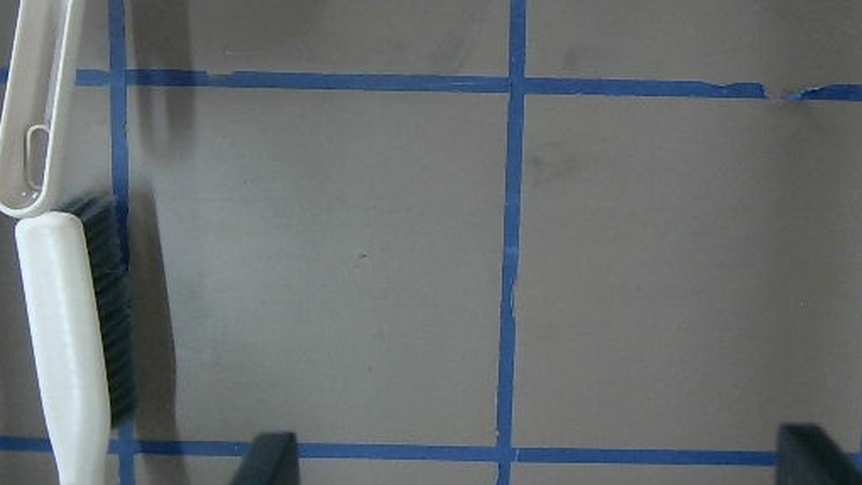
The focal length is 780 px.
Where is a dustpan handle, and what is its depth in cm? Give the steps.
Pixel: (26, 174)
Opposite edges: (5, 92), (70, 101)
Apparent span = √((70 - 5)² + (101 - 92)²) = 66 px
Real span ≈ 3.3 cm
Depth = focal length × real span / apparent span = 780 × 3.3 / 66 = 39.0 cm
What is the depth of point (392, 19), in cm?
47.4
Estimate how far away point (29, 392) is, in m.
0.499
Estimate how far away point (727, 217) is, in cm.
48.9
